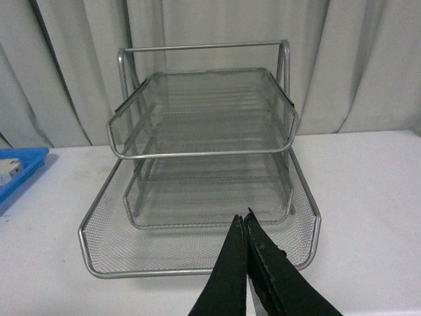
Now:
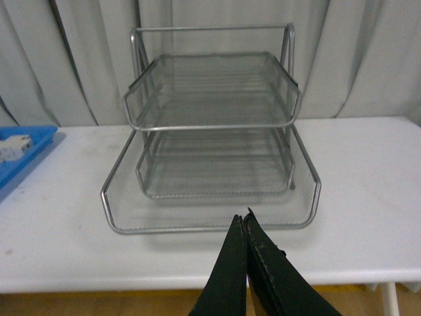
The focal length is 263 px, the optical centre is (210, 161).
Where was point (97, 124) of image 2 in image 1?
[91, 144]
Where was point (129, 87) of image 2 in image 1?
[116, 110]
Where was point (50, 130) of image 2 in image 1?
[41, 152]
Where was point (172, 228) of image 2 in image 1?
[155, 270]
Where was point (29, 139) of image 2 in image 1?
[18, 163]
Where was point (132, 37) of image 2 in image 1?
[120, 58]
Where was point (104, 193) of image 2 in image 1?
[82, 230]
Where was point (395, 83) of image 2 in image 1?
[399, 97]
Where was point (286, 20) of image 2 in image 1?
[282, 36]
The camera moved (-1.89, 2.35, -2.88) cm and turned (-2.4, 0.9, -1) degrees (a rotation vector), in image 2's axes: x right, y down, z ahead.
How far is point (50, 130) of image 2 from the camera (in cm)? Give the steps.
Same point in image 1: (41, 152)
Lens distortion: small
With the camera's turn undone = (41, 152) rotated by (2.4, -0.9, 1) degrees = (35, 138)
Shift in x = 35 - 50 = -15 px
Pixels from centre = 35 - 210 = -175 px
Depth = (focal length * move right - pixels from centre * move ahead) / shift = (263 * (-1.89) - (-175) * (-2.88)) / (-15) = (-497.07 - 504) / (-15) = -1001.07 / (-15) = 66.7 cm
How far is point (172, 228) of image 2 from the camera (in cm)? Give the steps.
Same point in image 1: (155, 270)
Lens distortion: small
With the camera's turn undone = (155, 270) rotated by (2.4, -0.9, 1) degrees = (150, 257)
Shift in y = 257 - 228 = 29 px
Pixels from centre = 257 - 161 = 96 px
Depth = (focal length * move down - pixels from centre * move ahead) / shift = (263 * 2.35 - 96 * (-2.88)) / 29 = (618.05 - (-276.48)) / 29 = 894.53 / 29 = 30.8 cm
